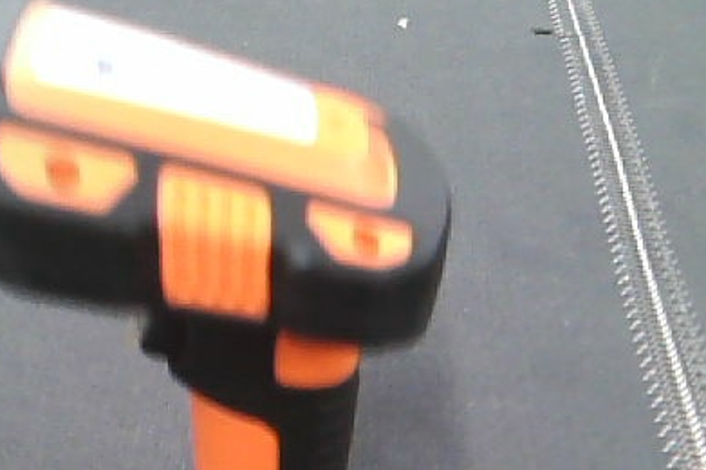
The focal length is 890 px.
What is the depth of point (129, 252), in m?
0.16
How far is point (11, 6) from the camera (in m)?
0.17
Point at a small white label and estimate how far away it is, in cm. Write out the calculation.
Position in the image: (87, 53)
Edge pixels: (31, 39), (316, 111)
Size in the image = √((316 - 31)² + (111 - 39)²) = 294 px
Physical size ≈ 5.7 cm
Distance = focal length × physical size / size in the image = 890 × 5.7 / 294 = 17.3 cm
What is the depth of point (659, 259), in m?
0.41
